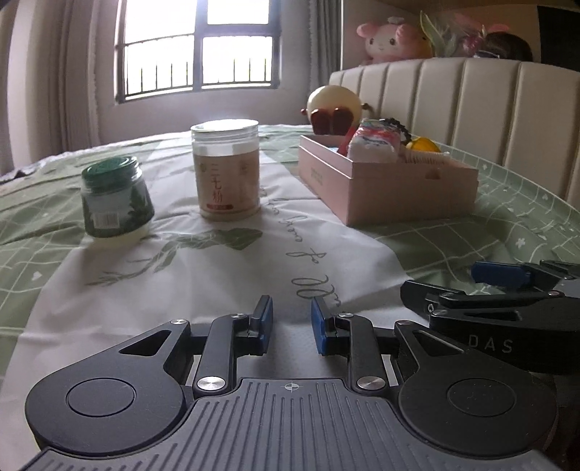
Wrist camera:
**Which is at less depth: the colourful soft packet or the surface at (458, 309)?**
The surface at (458, 309).

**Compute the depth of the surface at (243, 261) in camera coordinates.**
209 mm.

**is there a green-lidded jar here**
Yes.

